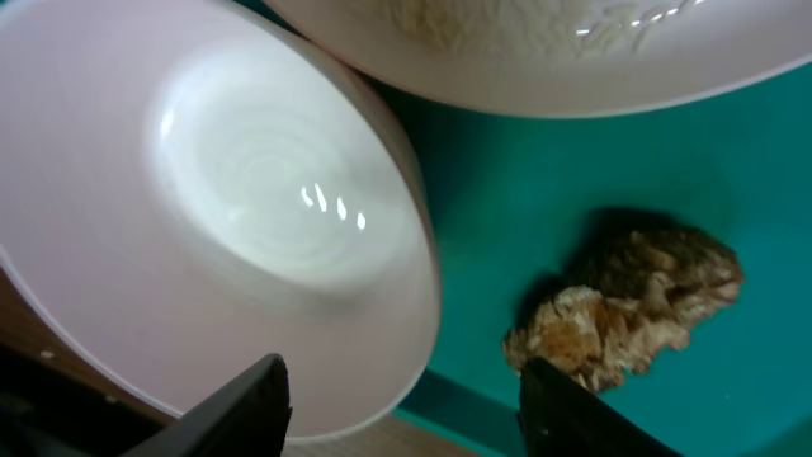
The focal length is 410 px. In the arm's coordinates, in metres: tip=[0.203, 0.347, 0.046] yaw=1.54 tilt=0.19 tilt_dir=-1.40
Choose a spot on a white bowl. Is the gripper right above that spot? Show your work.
White bowl: at (216, 232)
Spot straight below the gripper: (404, 367)
Gap right in the picture ≈ -0.076 m
Gap up in the picture ≈ 0.006 m
Picture right, in the arm's axes = (cos(yaw), sin(yaw)) = (cos(1.54), sin(1.54)) = (0.031, 1.000)
Picture up, in the arm's axes = (-sin(yaw), cos(yaw)) = (-1.000, 0.031)
Move = gap right × picture right + gap up × picture up = -0.076 × (0.031, 1.000) + 0.006 × (-1.000, 0.031) = (-0.008, -0.076) m
Target = tip + move = (0.203, 0.347) + (-0.008, -0.076) = (0.195, 0.271) m
Distance to move = √((-0.008)² + (-0.076)²) = 0.076 m
Lined up (within 0.02 m)? 0.076 ≥ 0.02, so no
